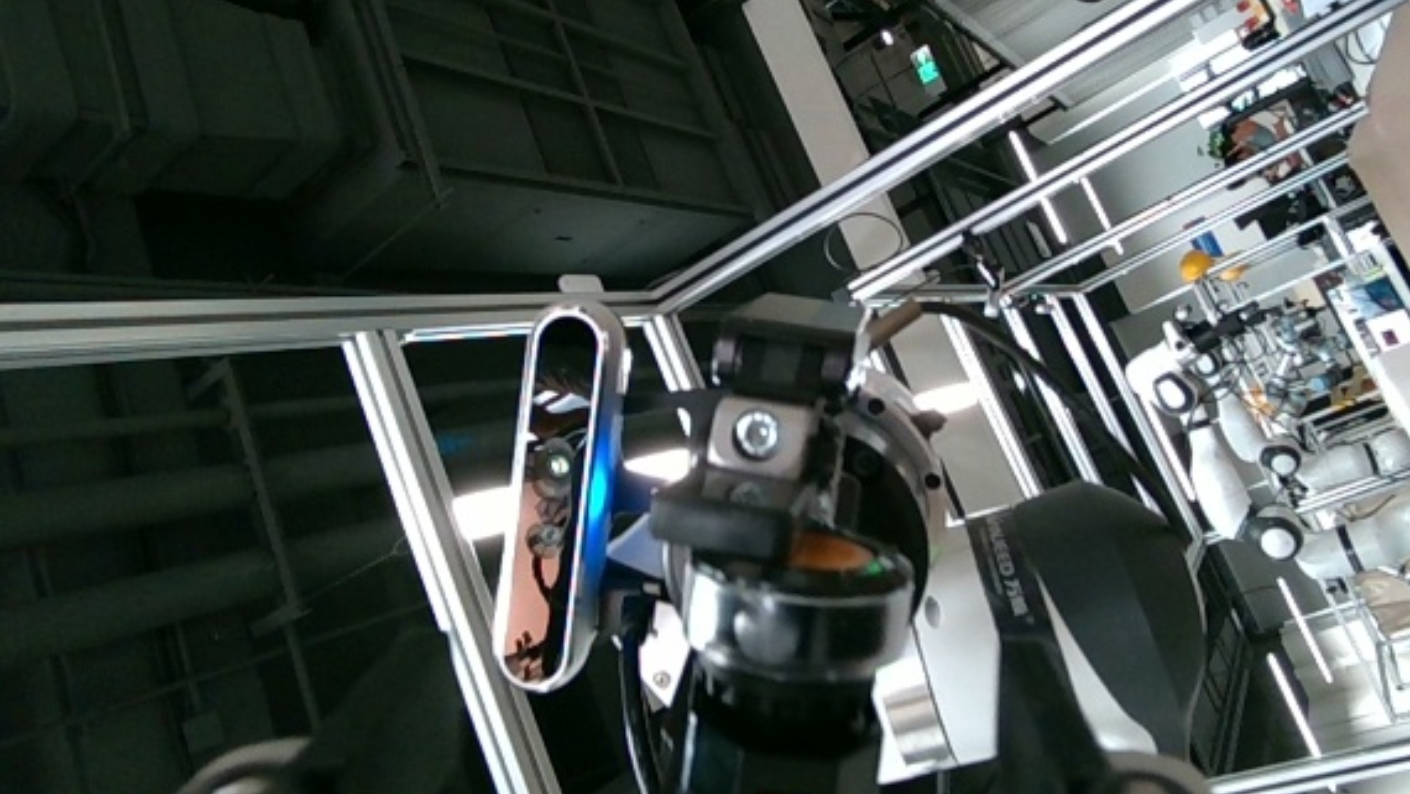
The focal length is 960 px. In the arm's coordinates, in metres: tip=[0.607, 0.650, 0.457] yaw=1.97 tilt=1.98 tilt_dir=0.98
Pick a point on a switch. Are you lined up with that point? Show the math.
Switch: at (792, 706)
Spot straight below the gripper: (887, 605)
Error right in the picture ≈ -0.006 m
Error up in the picture ≈ 0.013 m (as if seen from straight overhead; perspective puts the point's pixel below the landing spot)
Picture right, in the arm's axes = (cos(yaw), sin(yaw)) = (cos(1.97), sin(1.97)) = (-0.389, 0.921)
Picture up, in the arm's axes = (-sin(yaw), cos(yaw)) = (-0.921, -0.389)
Move = error right · picture right + error up · picture up = -0.006 · (-0.389, 0.921) + 0.013 · (-0.921, -0.389) = (-0.010, -0.011) m
New position = tip + move = (0.607, 0.650) + (-0.010, -0.011) = (0.597, 0.639) m
Length of the move = √((-0.010)² + (-0.011)²) = 0.015 m
Lined up (within 0.02 m)? 0.015 < 0.02, so yes
